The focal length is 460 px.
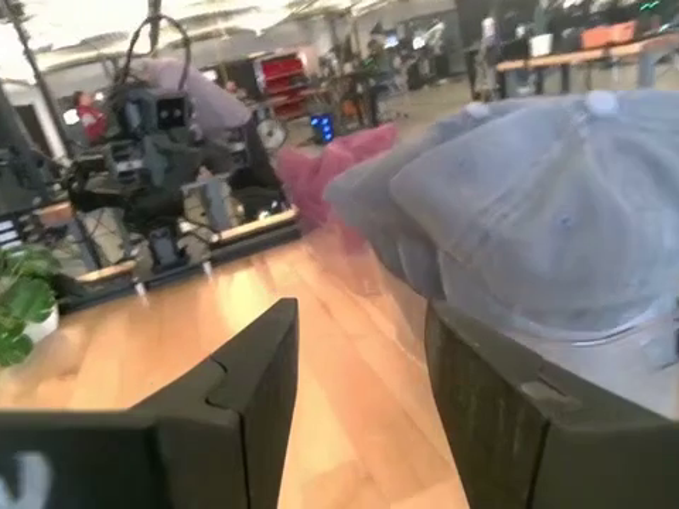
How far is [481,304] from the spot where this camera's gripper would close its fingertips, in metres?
0.18

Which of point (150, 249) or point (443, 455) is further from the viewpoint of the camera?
point (150, 249)

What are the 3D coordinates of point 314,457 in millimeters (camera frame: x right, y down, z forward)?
(-18, 147, 332)

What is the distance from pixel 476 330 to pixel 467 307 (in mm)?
199

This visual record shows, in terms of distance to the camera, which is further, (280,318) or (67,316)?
(67,316)

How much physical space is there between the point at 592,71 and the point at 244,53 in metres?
3.07

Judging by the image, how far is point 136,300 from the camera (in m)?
0.67

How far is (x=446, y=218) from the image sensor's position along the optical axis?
24.7cm

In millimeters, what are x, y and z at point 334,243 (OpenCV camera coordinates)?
(-7, -14, 595)

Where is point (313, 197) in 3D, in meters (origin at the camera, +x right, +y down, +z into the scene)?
(-0.037, -0.080, 0.636)

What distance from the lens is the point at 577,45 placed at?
10.108 feet

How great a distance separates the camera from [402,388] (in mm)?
383

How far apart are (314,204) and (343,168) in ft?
0.20

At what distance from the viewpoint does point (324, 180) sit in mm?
631

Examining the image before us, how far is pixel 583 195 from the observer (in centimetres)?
22.2

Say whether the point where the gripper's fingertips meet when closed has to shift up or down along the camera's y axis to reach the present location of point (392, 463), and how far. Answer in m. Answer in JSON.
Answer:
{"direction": "down", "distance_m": 0.125}

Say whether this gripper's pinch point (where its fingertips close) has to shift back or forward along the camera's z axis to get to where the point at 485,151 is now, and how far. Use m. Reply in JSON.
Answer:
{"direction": "forward", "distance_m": 0.134}

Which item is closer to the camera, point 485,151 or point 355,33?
point 485,151

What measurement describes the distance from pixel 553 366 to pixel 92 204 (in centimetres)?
87.4

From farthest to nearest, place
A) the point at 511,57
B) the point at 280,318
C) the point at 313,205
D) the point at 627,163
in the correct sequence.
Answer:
the point at 511,57 > the point at 313,205 > the point at 627,163 > the point at 280,318

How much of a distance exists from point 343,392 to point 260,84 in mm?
4665

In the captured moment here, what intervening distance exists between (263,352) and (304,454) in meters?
0.29

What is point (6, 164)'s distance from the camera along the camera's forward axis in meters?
2.19

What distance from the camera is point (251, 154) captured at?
64.5cm

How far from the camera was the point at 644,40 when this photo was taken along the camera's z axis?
2851mm

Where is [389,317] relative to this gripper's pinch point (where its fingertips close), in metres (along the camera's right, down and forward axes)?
(0.047, 0.049, 0.380)

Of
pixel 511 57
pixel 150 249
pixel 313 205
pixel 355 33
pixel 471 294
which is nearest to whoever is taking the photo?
pixel 471 294
